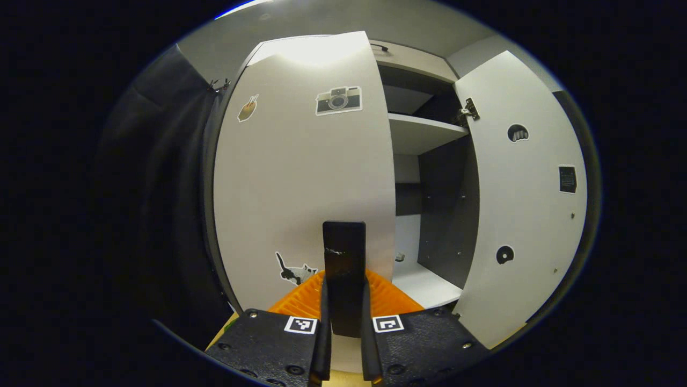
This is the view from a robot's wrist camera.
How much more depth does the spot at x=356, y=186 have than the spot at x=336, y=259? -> 38 mm.
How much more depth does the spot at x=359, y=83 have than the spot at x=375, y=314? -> 72 mm.
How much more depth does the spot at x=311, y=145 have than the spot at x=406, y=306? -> 68 mm.
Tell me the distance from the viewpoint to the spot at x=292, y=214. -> 150 mm.
